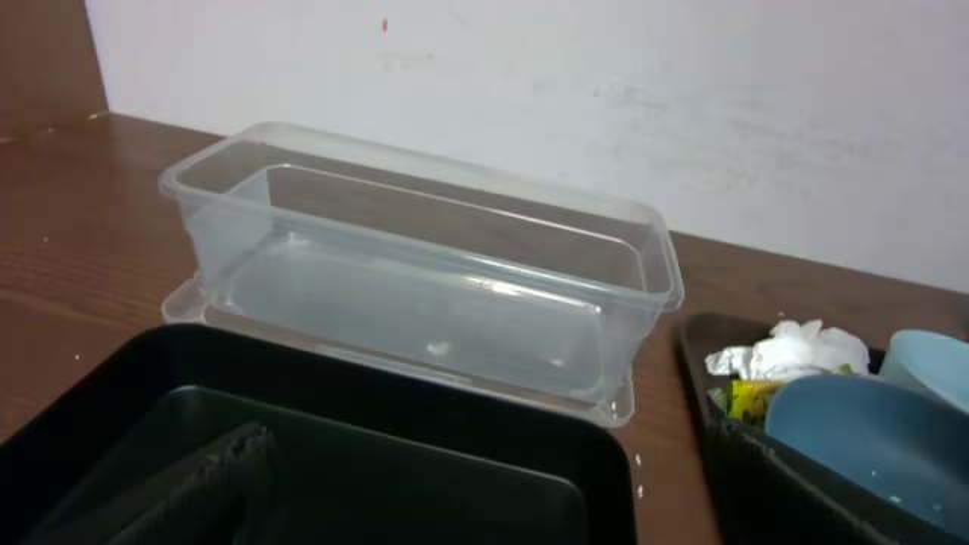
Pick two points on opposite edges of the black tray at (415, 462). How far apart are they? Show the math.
Physical span ≈ 26.9 cm
Edges: (17, 434), (609, 435)
Apparent span = sqrt((609 - 17)^2 + (435 - 434)^2) = 592 px
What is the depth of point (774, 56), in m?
0.507
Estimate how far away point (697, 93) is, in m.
0.533
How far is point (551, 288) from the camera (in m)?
0.282
